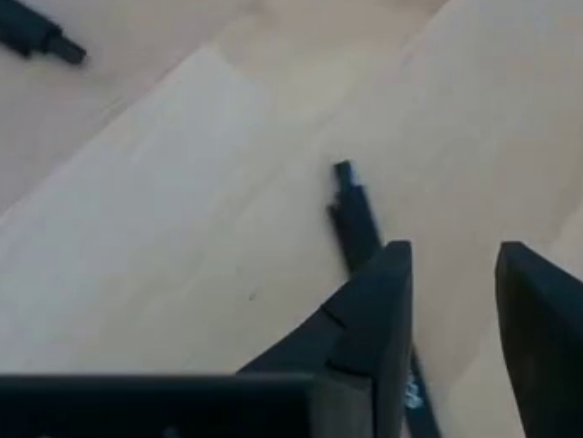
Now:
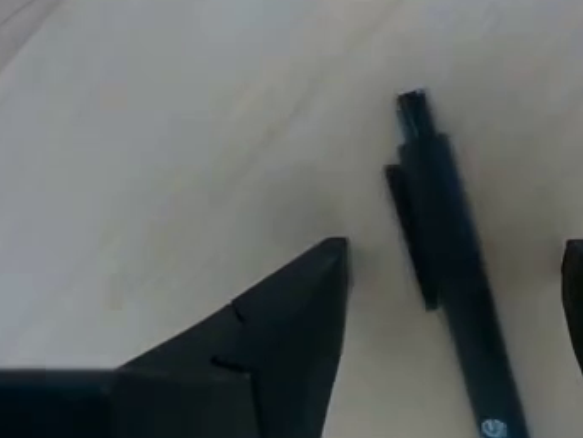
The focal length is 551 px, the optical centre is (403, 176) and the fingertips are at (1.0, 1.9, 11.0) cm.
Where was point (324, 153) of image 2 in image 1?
[280, 209]
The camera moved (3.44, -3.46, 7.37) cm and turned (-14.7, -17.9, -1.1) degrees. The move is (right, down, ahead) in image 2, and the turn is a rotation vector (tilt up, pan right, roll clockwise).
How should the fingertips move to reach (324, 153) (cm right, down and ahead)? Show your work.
In image 1: (280, 209)
Lens distortion: small
Corrected for the turn = (280, 209) rotated by (14.7, 17.9, 1.1) degrees = (455, 65)
Parallax in x = 455 - 324 = 131 px
Pixels from centre = 455 - 403 = 52 px
Depth = (focal length × move right - pixels from centre × move ahead) / parallax = (551 × 3.44 - 52 × 7.37) / 131 = (1895.44 - 383.24) / 131 = 1512.2 / 131 = 11.5 cm
Right of the camera = (x - centre x) × depth / focal length = (324 - 403) × 11.5 / 551 = -1.6 cm
Down from the camera = (y - centre y) × depth / focal length = (153 - 176) × 11.5 / 551 = -0.5 cm
From the fingertips = (right, down, depth) - fingertips = (-1.6, -0.5, 11.5) - (1.0, 1.9, 11.0) = (-2.6, -2.4, 0.5) cm
Between the fingers? no
